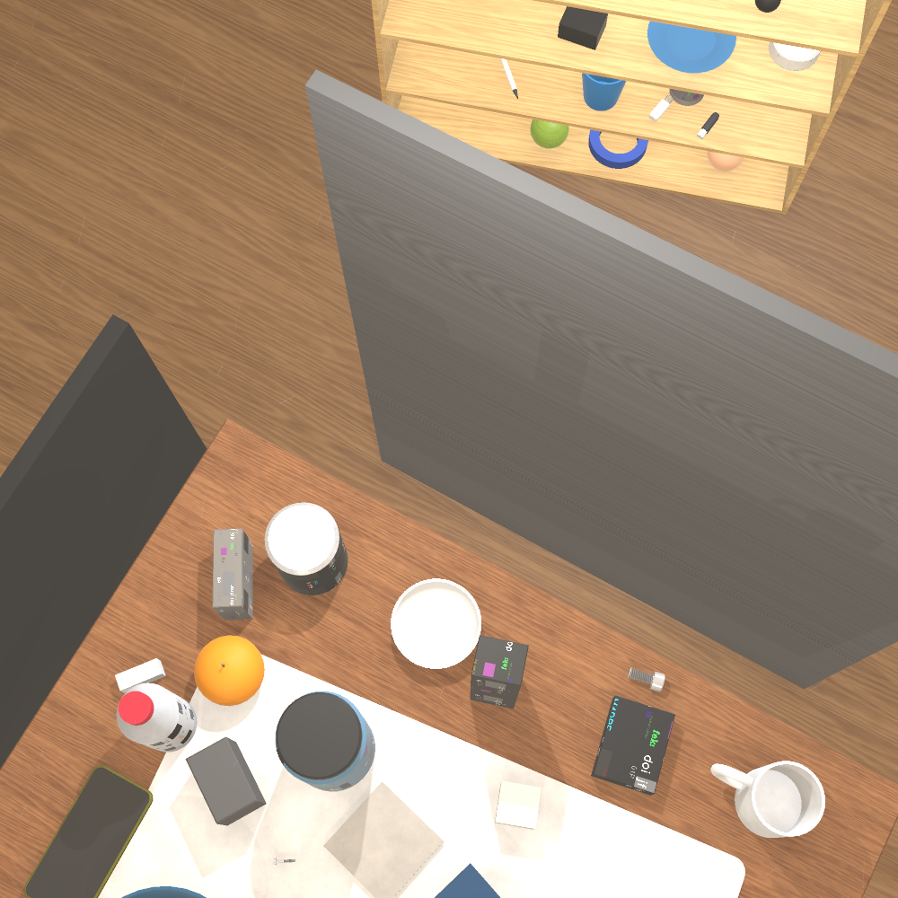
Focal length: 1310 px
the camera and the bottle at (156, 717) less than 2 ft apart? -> no
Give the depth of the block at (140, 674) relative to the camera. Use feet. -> 4.4
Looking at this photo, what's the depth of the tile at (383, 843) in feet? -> 4.3
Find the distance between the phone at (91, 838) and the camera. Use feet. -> 4.3
